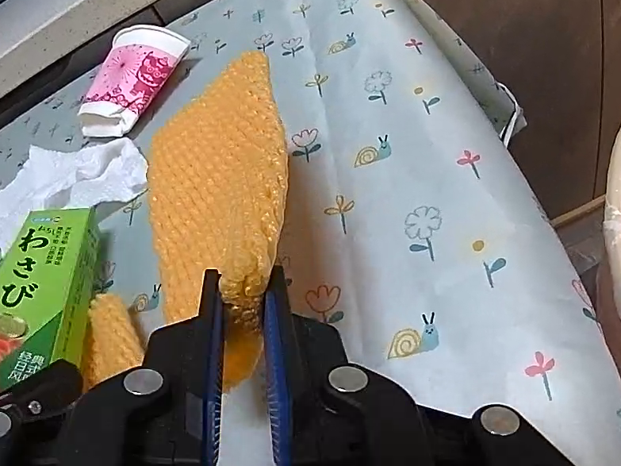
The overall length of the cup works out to 0.101 m.
